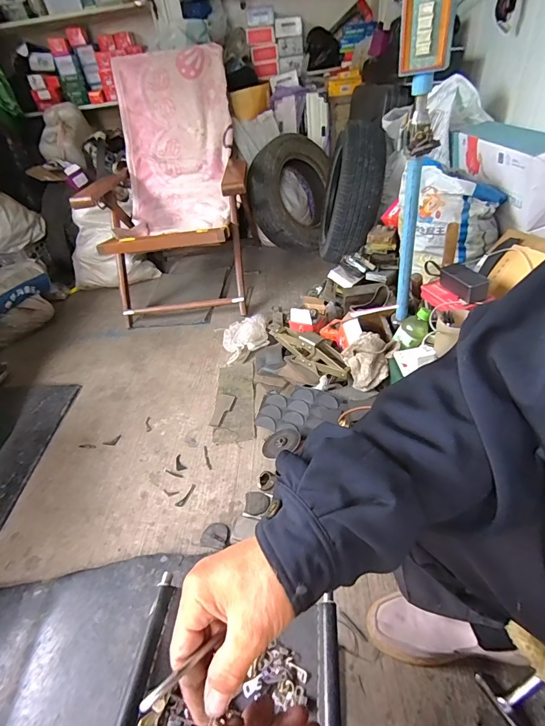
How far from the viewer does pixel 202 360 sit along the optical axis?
49.34 inches

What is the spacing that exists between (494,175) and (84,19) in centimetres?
172.5

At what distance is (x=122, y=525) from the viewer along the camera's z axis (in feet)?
2.673

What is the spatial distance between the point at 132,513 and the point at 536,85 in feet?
5.430

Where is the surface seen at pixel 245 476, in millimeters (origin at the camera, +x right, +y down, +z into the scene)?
(-64, 271, 876)

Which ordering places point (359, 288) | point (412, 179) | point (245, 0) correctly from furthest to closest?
point (245, 0)
point (359, 288)
point (412, 179)

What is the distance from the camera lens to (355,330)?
0.996 m

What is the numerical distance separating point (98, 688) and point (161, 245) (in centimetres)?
113.5

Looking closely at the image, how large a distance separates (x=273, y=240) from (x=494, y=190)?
0.936m

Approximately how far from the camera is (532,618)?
1.060ft

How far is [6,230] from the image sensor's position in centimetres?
143.6

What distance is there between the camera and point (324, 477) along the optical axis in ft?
0.917

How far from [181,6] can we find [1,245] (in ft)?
4.047

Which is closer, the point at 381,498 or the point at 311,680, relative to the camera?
the point at 381,498

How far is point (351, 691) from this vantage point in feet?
1.808

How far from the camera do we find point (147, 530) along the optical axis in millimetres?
796

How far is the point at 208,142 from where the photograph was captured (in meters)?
1.463

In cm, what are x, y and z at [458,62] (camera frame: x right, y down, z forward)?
(67.2, -108.7, 133.0)

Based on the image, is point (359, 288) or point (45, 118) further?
point (45, 118)

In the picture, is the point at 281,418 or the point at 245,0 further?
the point at 245,0

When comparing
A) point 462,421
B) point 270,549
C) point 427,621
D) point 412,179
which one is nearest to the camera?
point 270,549

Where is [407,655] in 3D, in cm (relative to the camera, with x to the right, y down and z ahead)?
(20.6, 44.8, 56.3)

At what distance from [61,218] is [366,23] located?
163.7 cm
